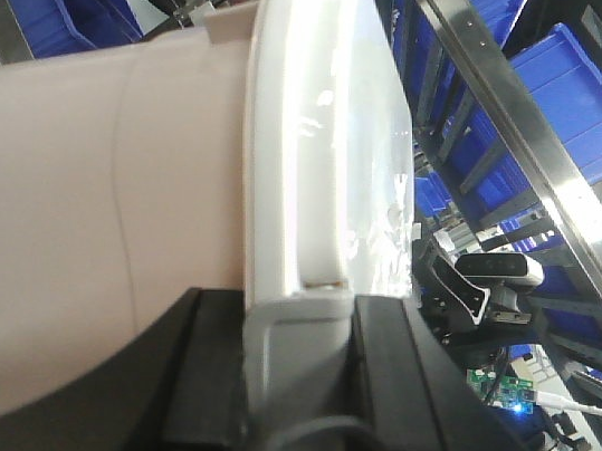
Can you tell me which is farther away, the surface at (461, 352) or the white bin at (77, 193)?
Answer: The surface at (461, 352).
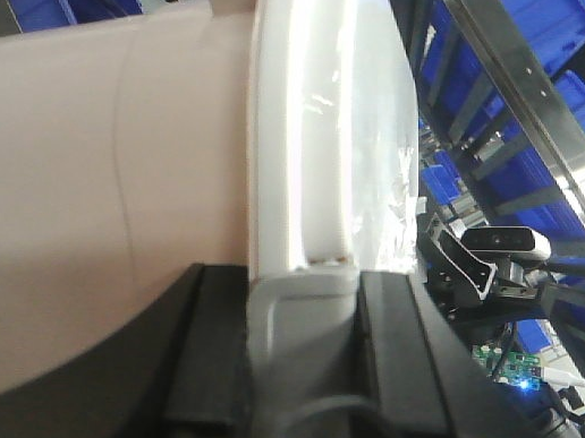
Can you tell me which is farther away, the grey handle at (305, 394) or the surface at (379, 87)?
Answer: The surface at (379, 87).
